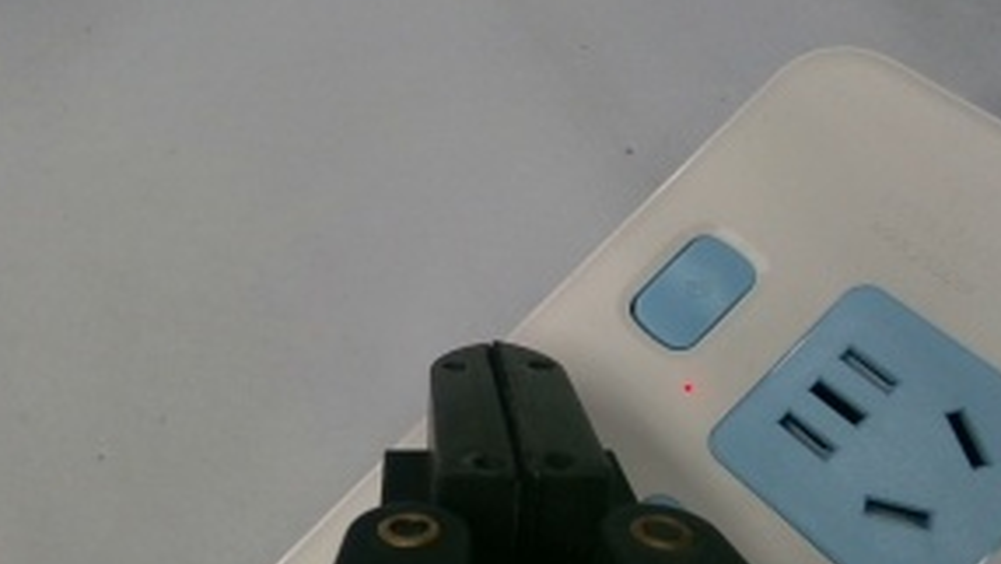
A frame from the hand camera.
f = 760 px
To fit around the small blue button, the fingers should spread 11 mm.
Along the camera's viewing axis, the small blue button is 112 mm out.
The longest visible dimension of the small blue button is 18 mm.
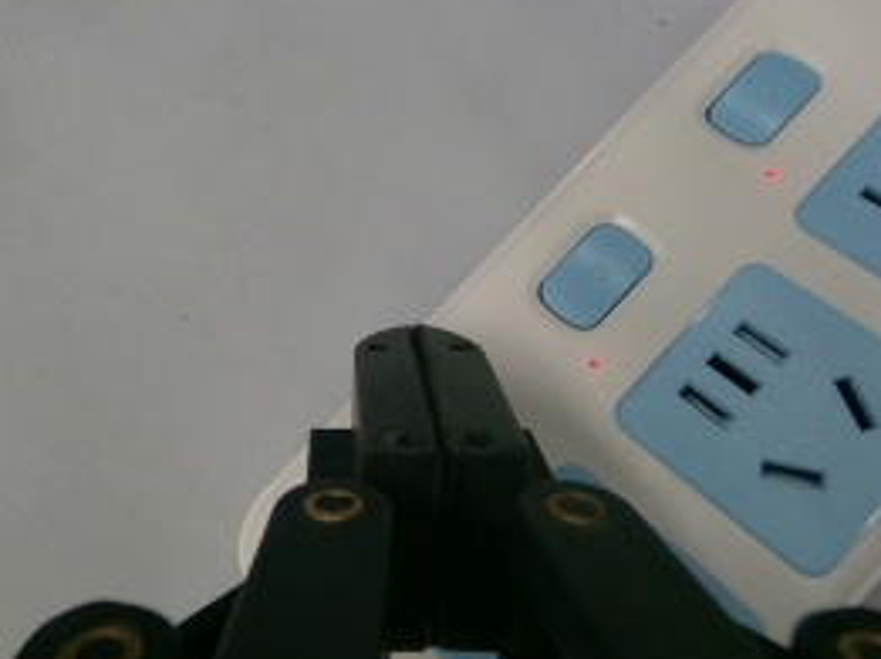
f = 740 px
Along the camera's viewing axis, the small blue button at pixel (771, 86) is 121 mm out.
